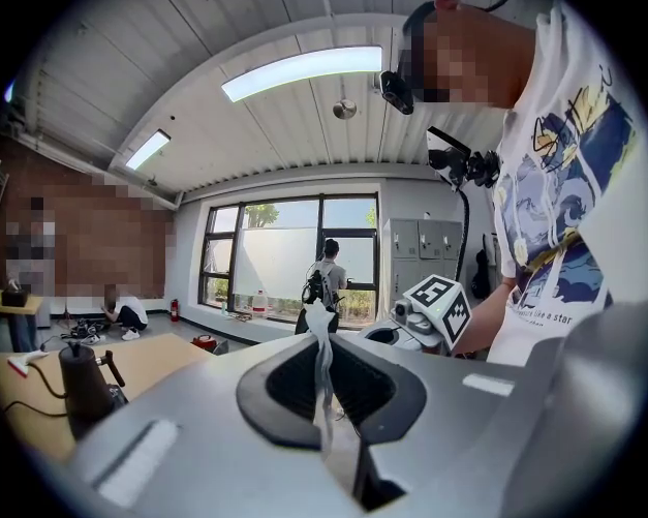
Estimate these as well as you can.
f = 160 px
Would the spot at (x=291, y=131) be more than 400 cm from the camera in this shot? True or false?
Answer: false
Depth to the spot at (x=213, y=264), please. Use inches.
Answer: 113.9 in
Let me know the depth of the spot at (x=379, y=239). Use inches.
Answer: 91.2 in
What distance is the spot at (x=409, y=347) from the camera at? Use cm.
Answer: 15.9 cm
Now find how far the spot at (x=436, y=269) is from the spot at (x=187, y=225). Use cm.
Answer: 452.0 cm
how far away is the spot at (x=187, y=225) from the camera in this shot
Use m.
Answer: 2.779 m
